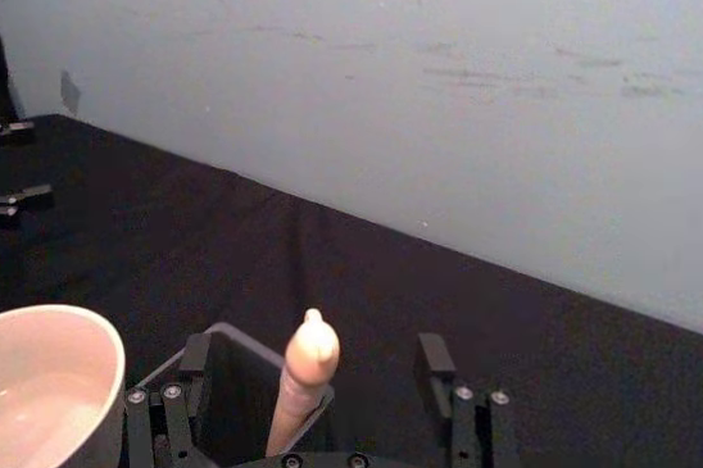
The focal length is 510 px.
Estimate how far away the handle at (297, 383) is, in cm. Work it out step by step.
Real span ≈ 1.5 cm
Edges: (281, 380), (325, 389)
Span in the image = √((325 - 281)² + (389 - 380)²) = 45 px
Depth = focal length · real span / span in the image = 510 · 1.5 / 45 = 17.0 cm
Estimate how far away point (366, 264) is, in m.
0.441
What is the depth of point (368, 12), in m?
0.418
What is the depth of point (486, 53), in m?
0.372
